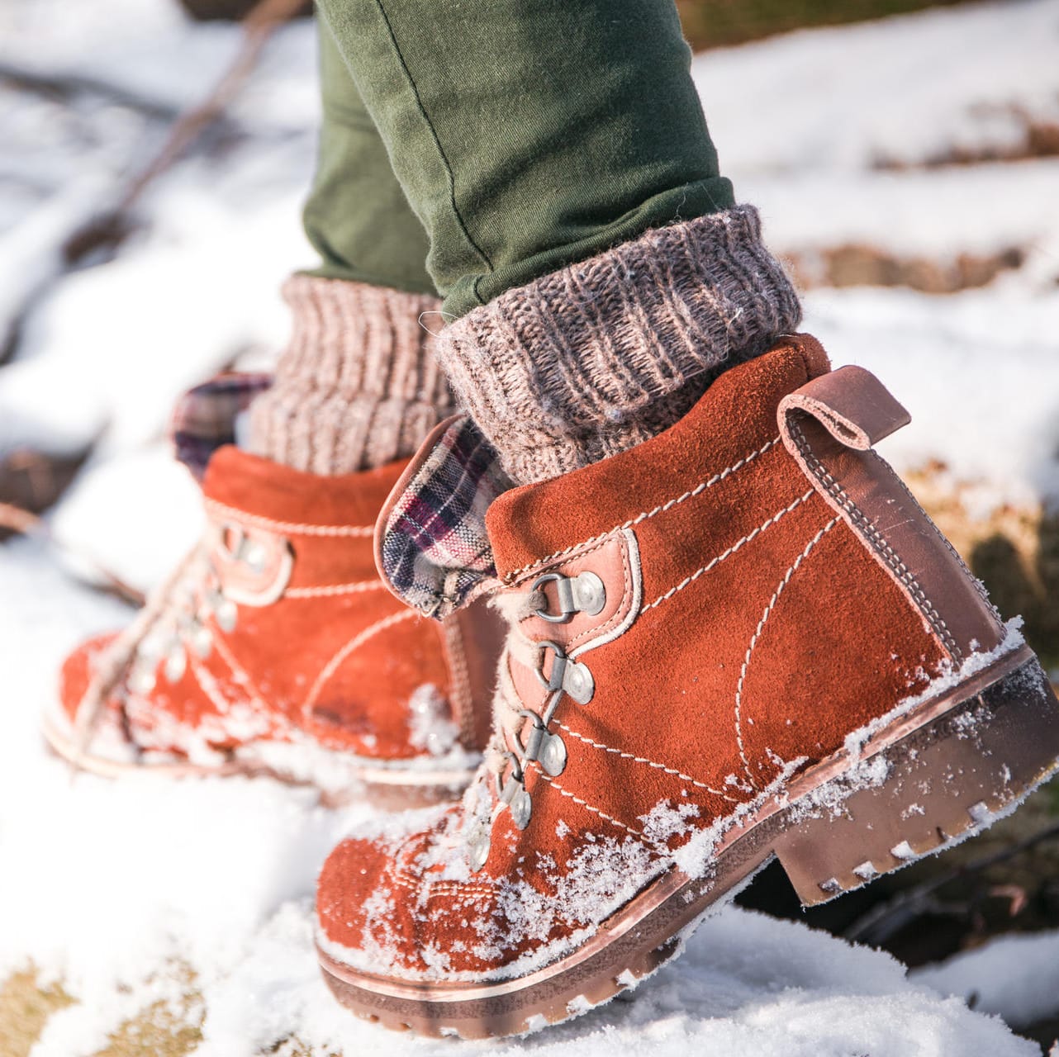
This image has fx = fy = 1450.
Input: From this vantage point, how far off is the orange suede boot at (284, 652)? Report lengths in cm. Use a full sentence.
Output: The orange suede boot at (284, 652) has a depth from the camera of 64.8cm.
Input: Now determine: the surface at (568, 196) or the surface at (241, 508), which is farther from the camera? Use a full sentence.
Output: Given the surface at (568, 196) and the surface at (241, 508), the farther one from the lens is the surface at (241, 508).
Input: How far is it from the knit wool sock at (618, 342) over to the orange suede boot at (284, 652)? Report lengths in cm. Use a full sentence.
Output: Between the knit wool sock at (618, 342) and the orange suede boot at (284, 652), the distance is 24.0cm.
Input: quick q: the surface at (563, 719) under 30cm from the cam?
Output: nope
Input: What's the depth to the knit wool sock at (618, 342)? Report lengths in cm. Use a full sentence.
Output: The estimated depth of the knit wool sock at (618, 342) from the camera is 49.3cm.
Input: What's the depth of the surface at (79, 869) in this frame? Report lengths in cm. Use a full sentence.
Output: The surface at (79, 869) lies at roughly 62.7cm from the camera.
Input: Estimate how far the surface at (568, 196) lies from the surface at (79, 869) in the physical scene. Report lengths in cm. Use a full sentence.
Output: In the real scene, the surface at (79, 869) and the surface at (568, 196) are separated by 36.1cm, point to point.
